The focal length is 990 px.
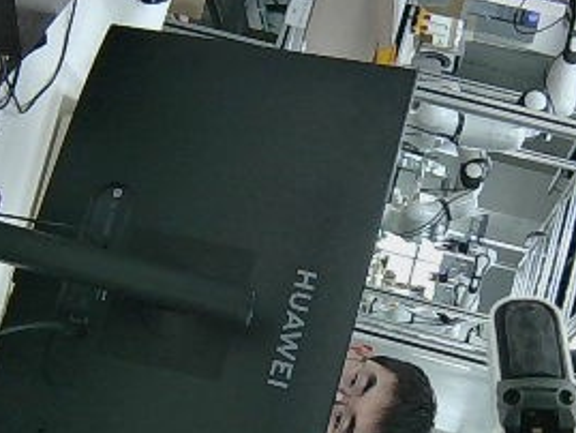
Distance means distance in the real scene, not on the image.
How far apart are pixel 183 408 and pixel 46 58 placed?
1.477ft

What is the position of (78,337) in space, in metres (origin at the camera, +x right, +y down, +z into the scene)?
(-0.183, 0.106, 0.870)

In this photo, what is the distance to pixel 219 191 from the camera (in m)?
0.89

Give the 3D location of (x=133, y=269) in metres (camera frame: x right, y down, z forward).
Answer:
(-0.122, 0.042, 0.794)

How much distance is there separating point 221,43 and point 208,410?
1.142 ft

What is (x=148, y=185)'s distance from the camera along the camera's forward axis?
35.58 inches

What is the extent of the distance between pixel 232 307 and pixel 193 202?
132 millimetres

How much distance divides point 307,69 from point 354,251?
7.22 inches

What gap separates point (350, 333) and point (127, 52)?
35.4 centimetres

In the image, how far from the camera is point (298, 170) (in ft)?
2.89

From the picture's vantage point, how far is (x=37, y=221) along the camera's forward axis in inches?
36.17

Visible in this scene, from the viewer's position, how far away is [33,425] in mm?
856

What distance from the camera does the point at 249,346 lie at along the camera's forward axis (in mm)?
834

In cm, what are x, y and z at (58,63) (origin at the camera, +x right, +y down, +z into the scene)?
(-25.0, -16.6, 112.6)

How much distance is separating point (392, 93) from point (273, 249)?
0.18 m

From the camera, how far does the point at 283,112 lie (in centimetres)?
90.6

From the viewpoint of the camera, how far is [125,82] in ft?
3.13

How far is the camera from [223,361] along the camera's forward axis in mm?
834
